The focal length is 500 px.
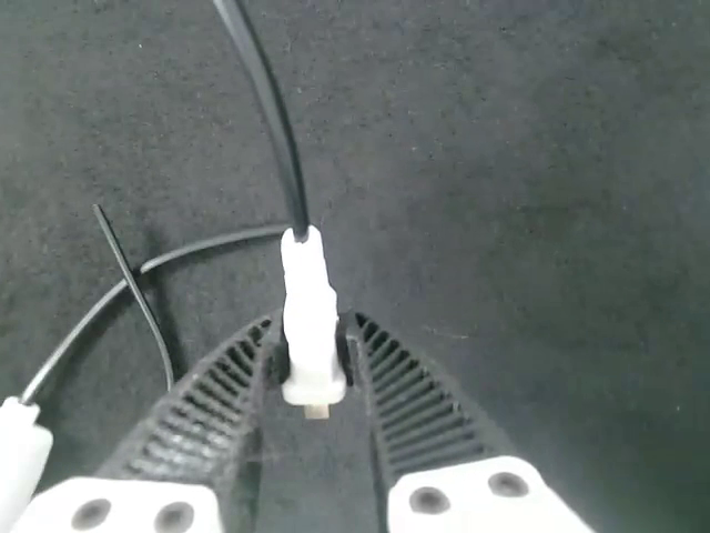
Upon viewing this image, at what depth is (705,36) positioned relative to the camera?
183mm

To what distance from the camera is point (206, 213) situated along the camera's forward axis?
195 millimetres

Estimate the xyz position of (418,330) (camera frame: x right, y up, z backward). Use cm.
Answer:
(2.5, -2.5, -18.0)

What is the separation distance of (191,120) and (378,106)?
0.245 feet

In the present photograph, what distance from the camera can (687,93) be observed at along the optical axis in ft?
0.592

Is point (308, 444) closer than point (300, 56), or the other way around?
point (308, 444)

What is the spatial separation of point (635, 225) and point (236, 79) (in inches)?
6.23

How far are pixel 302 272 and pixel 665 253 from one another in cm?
13.2

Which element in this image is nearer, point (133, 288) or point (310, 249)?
point (310, 249)

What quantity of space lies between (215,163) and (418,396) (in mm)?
135

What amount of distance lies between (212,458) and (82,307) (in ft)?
0.455

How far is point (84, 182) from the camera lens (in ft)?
0.664

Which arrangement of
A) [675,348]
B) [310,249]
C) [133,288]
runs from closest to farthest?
[310,249]
[675,348]
[133,288]

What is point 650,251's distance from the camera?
174 mm

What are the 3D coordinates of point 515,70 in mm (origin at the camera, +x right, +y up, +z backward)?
(62, 70, -189)

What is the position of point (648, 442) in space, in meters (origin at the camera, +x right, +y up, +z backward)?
(0.099, -0.060, -0.166)

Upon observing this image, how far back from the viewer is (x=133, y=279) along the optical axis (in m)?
0.193

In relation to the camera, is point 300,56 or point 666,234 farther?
point 300,56

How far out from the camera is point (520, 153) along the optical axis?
0.605 feet

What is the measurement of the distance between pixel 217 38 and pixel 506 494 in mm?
194

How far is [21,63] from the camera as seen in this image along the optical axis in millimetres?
214

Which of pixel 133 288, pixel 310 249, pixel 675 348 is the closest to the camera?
pixel 310 249

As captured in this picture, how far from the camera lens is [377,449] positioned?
8.7 cm
